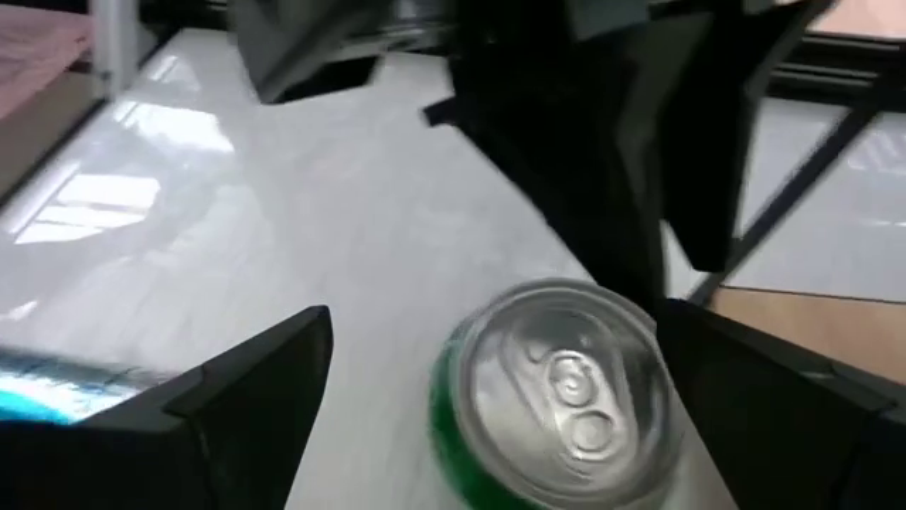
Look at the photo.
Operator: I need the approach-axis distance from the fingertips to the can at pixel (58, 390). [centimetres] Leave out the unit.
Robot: 4.7
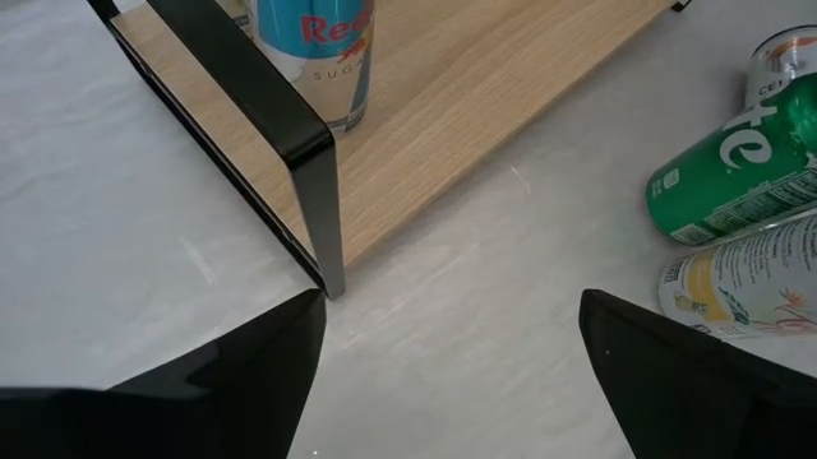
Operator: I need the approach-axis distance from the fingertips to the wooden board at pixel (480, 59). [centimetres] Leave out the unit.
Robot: 18.4
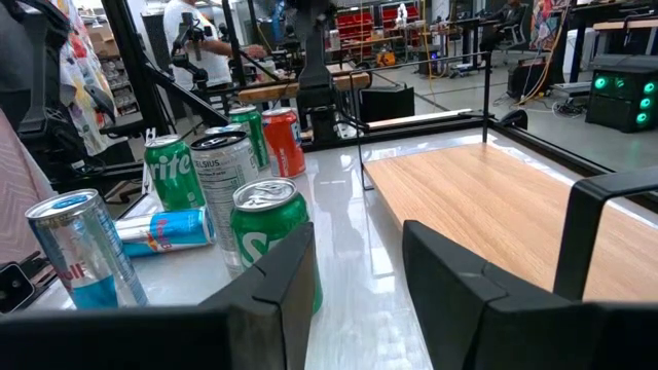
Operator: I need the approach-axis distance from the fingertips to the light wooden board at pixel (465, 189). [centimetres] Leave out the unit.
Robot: 26.4
